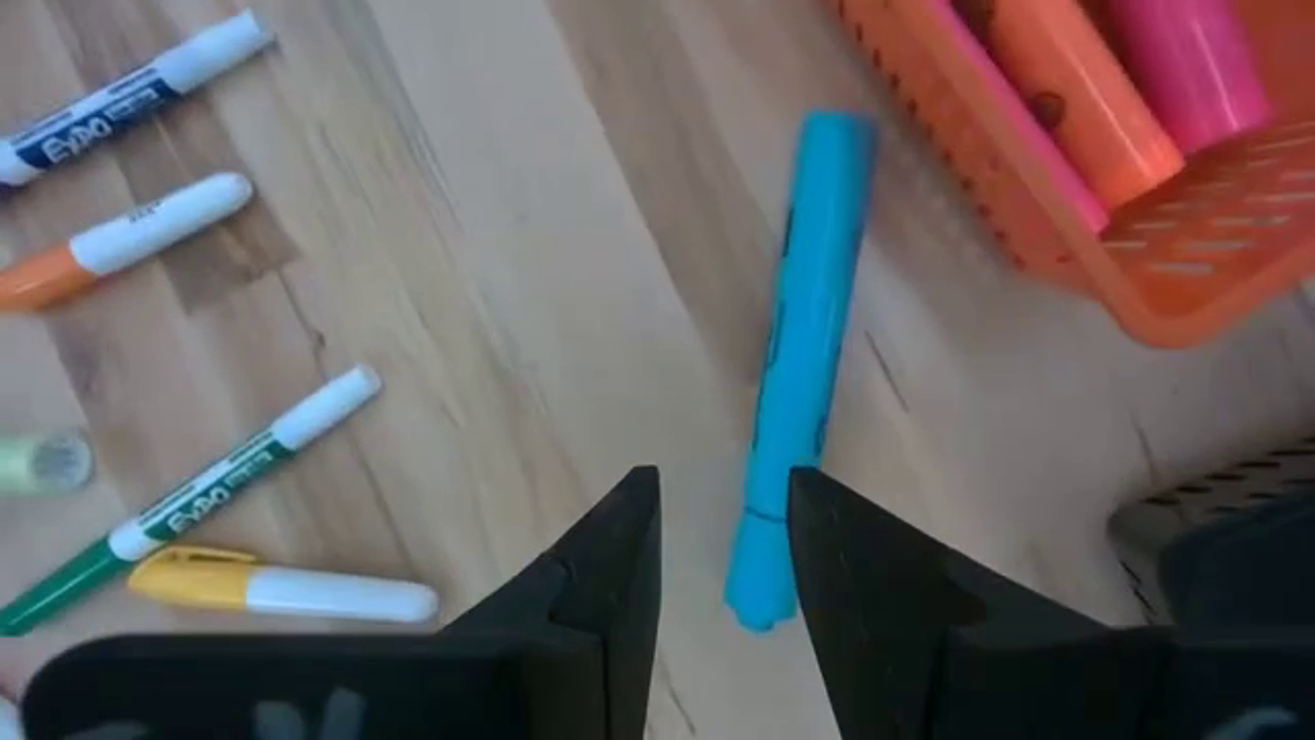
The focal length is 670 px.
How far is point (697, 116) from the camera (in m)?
0.167
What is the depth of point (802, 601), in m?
0.096
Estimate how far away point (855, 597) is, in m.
0.077
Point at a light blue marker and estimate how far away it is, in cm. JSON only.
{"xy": [800, 366], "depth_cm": 15.1}
